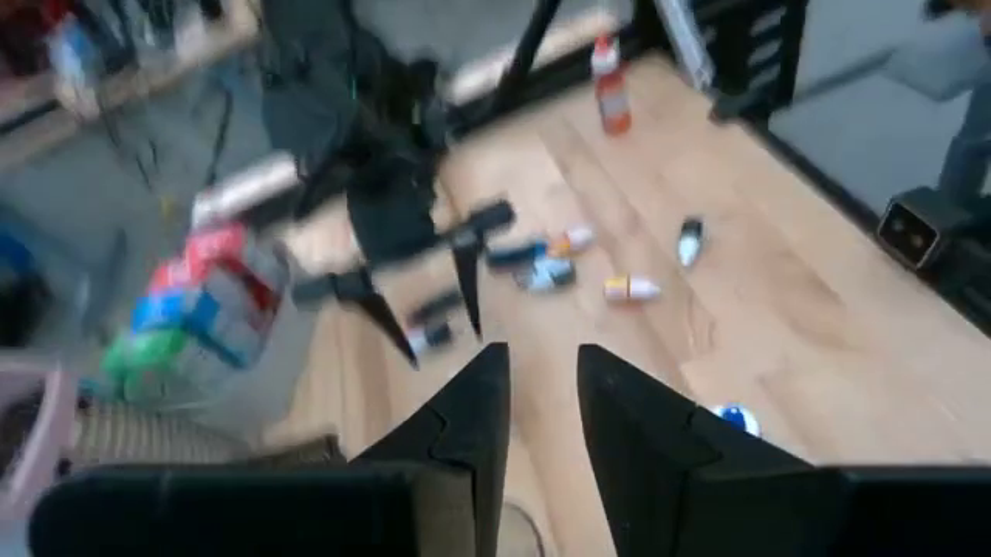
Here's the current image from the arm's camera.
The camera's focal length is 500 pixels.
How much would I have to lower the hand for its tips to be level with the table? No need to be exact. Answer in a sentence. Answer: The fingertips are 292 millimeters off the table.
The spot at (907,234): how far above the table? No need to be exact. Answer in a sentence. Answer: Measured up from the table, the spot at (907,234) is at 32 millimeters.
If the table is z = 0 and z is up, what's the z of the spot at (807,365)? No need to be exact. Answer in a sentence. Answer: The spot at (807,365) is 0 millimeters above the table.
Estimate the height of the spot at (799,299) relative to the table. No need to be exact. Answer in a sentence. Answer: Measured up from the table, the spot at (799,299) is at 0 millimeters.
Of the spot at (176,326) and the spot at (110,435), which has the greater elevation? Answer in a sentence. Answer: The one that's higher is the spot at (110,435).
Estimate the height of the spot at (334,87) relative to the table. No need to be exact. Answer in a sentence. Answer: Relative to the table, the height of the spot at (334,87) is 262 millimeters.
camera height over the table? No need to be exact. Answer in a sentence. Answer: The camera is 387 millimeters above the table.
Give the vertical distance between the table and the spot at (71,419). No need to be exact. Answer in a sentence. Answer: Relative to the table, the height of the spot at (71,419) is 174 millimeters.
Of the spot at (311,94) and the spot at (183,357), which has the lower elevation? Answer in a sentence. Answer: The one that's lower is the spot at (183,357).
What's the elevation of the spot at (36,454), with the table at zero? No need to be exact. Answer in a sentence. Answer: Relative to the table, the height of the spot at (36,454) is 187 millimeters.
